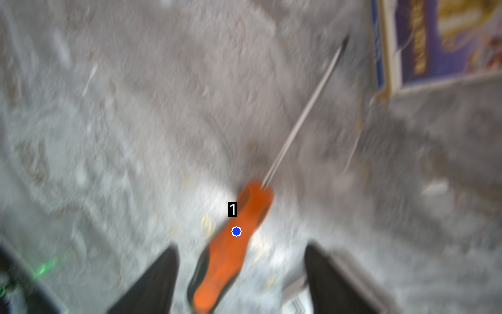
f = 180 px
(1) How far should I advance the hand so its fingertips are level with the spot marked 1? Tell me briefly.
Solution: That'd be 22 mm.
